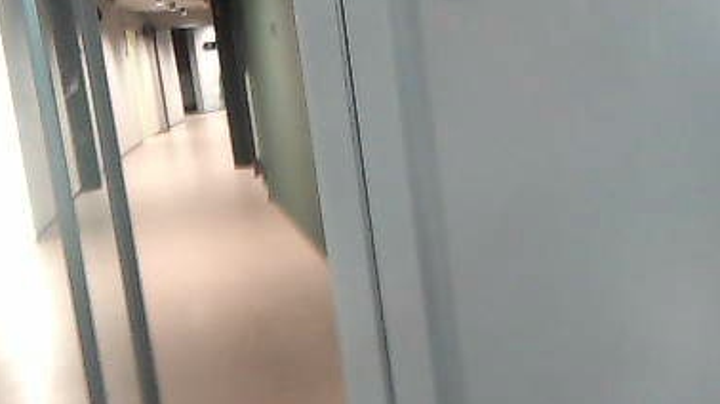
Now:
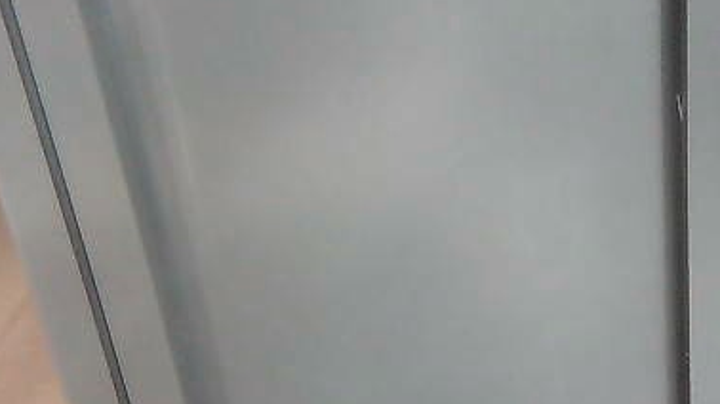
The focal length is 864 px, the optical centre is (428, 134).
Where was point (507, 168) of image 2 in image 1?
out of view
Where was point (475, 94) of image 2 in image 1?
out of view
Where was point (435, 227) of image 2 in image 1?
out of view
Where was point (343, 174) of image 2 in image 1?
out of view
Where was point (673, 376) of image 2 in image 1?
out of view
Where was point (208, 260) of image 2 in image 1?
out of view
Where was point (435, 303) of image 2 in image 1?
out of view
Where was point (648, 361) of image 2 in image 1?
out of view
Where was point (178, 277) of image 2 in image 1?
out of view
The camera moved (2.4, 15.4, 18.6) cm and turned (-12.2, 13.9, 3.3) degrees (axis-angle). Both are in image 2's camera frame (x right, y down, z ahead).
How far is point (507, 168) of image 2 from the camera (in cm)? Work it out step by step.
In image 1: out of view, so can't triangulate
Depth by eye: about 31.4 cm
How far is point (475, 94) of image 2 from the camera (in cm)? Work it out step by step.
In image 1: out of view, so can't triangulate
Depth by eye: about 30.3 cm
